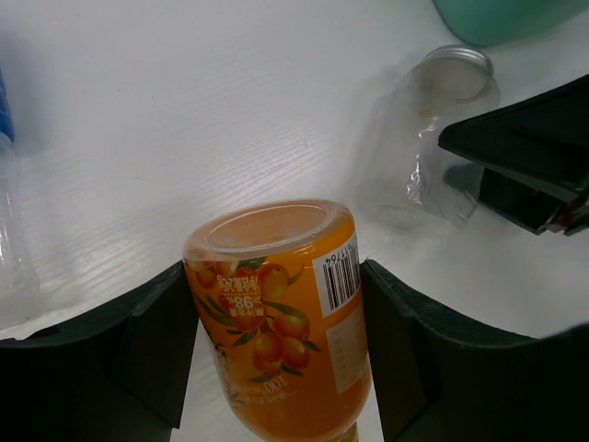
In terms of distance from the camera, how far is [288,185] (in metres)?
0.254

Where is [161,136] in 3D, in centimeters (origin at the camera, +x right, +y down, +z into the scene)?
(-8.7, -5.8, 23.1)

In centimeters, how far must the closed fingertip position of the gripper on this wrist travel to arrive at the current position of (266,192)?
10.8

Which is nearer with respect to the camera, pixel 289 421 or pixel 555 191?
pixel 289 421

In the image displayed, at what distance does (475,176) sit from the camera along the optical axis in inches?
11.17

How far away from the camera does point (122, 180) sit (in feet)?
0.727

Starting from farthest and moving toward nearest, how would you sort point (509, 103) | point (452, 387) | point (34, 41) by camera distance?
1. point (509, 103)
2. point (34, 41)
3. point (452, 387)

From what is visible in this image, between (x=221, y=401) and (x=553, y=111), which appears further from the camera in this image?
(x=221, y=401)

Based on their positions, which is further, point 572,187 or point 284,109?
point 284,109

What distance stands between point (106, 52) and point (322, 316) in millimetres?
220

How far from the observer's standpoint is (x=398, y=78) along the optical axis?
11.52 inches

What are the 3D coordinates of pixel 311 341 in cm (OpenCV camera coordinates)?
(0.4, 3.5, 11.1)

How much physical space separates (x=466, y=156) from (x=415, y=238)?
88 millimetres

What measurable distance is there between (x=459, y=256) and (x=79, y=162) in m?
0.284

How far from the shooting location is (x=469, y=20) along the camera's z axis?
0.298 meters

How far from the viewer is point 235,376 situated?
0.119 meters

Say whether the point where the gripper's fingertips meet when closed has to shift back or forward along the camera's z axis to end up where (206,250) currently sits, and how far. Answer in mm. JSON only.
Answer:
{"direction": "back", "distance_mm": 29}

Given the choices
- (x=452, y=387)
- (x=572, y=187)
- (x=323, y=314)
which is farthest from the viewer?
(x=572, y=187)

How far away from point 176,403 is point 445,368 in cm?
8.7

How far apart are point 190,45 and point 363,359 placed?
22.6cm

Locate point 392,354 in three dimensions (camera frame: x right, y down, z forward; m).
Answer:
(0.027, 0.036, 0.100)

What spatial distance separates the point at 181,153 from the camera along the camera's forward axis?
23.4 cm

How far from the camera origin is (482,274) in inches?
11.86

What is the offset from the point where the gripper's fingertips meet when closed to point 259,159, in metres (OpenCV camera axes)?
(-0.020, -0.062, 0.100)

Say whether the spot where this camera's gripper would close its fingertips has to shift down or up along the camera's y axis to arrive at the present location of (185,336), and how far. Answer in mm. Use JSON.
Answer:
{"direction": "down", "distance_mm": 21}

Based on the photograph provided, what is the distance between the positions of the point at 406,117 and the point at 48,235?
260 millimetres

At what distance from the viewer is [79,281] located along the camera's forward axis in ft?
0.687
